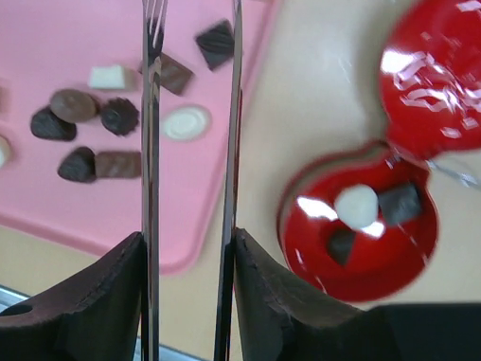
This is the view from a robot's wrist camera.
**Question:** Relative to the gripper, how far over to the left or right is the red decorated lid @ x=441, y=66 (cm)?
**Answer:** Right by 15.9 cm

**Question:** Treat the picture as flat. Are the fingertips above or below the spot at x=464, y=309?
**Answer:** Above

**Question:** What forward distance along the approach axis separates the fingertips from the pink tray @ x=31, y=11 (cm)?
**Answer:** 19.3 cm

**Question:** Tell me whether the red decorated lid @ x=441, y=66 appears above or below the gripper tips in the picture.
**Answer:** Above

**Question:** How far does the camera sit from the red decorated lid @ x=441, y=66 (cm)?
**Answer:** 23.7 cm

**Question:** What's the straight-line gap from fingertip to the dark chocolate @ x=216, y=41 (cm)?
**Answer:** 16.1 cm

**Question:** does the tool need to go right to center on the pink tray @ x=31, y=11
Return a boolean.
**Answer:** False

